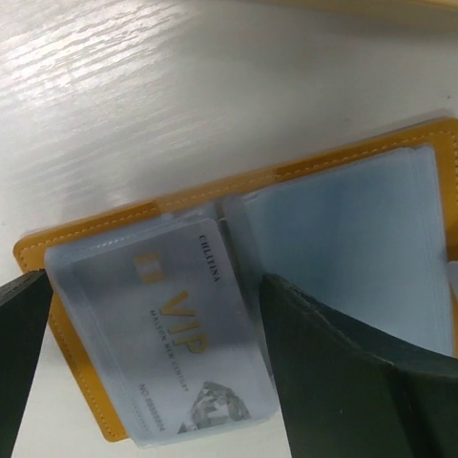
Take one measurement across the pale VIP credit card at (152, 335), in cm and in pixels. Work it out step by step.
Real span ≈ 6.3 cm
Edge pixels: (91, 357), (243, 304)
Span in pixels = √((243 − 91)² + (357 − 304)²) = 161 px
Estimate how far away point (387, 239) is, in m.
0.137
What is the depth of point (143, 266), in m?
0.145
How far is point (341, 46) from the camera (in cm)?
12.4
